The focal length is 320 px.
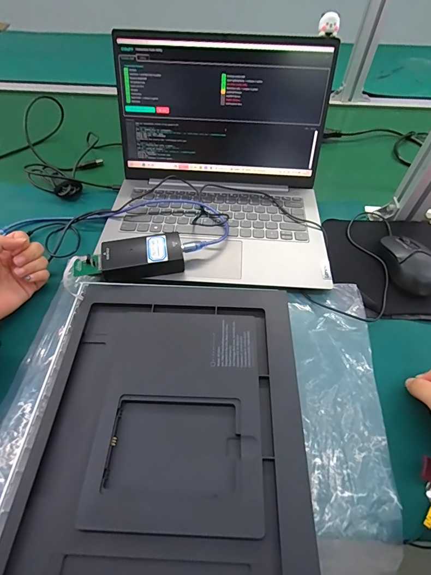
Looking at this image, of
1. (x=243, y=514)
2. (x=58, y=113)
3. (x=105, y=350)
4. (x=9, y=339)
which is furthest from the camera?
(x=58, y=113)

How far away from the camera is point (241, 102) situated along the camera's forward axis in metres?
0.49

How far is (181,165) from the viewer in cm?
53.8

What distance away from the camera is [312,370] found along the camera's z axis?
356mm

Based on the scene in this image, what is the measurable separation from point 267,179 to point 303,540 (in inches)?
18.88

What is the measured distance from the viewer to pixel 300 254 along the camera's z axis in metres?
0.44

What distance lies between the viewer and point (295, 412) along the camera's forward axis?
0.991 ft

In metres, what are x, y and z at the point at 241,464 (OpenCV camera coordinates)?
(0.023, 0.155, 0.278)

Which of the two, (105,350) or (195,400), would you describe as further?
(105,350)

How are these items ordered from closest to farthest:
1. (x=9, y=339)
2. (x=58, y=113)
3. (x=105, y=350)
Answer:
(x=105, y=350) < (x=9, y=339) < (x=58, y=113)

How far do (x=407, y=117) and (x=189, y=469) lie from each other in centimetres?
92.8

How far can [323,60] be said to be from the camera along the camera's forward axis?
0.45 m

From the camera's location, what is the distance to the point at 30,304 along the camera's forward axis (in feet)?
1.35

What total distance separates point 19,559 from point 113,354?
0.17 meters

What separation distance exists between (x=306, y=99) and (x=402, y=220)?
237 mm

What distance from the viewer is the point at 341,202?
53.7 cm

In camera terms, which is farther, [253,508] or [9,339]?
[9,339]

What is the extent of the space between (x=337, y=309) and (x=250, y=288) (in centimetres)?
11.3

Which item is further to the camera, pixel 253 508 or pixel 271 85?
pixel 271 85

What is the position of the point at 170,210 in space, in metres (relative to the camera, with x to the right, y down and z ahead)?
(-0.070, -0.120, 0.495)

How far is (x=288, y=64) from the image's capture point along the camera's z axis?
46.0cm

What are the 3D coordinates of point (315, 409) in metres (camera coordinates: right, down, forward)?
(0.104, 0.128, 0.332)

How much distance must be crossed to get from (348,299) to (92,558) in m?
0.37
